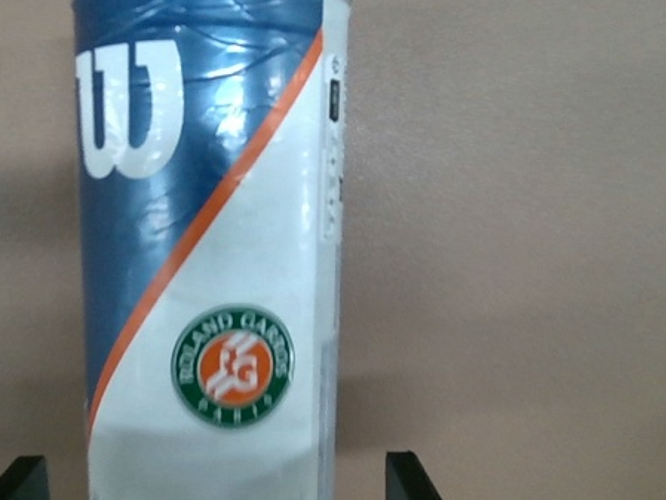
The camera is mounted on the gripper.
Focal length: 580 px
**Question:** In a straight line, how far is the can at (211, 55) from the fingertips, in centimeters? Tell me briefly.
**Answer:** Measured from the fingertips, the can at (211, 55) is 11.1 cm away.

